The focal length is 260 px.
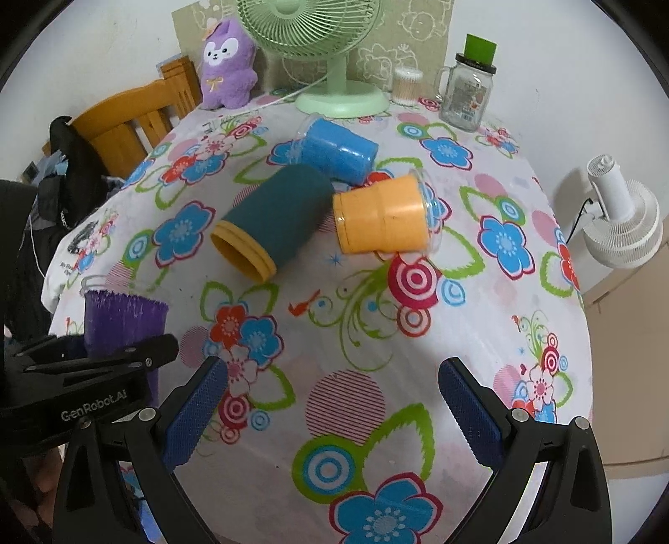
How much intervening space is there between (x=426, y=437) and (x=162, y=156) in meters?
0.55

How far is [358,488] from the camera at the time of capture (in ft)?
0.48

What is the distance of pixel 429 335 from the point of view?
198 mm

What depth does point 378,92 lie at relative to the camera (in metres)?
0.38

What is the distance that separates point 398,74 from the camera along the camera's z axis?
343 mm

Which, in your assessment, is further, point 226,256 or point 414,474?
point 226,256

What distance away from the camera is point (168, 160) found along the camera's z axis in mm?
338

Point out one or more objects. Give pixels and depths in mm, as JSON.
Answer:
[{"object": "floral-clothed round table", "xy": [376, 342], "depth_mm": 198}]

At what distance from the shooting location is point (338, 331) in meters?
0.20

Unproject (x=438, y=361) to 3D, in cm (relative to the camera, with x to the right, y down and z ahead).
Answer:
(8.5, 6.0, 18.8)

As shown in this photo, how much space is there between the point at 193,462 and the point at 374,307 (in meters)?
0.20

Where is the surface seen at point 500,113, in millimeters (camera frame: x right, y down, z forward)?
(389, -400, 398)

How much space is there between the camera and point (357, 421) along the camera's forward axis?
0.559ft

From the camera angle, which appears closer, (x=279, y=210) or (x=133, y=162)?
(x=279, y=210)

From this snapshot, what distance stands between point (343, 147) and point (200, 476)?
0.33 m

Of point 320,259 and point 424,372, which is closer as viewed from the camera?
point 424,372

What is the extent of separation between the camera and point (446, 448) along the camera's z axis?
6.12 inches

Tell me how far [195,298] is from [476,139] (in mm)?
486
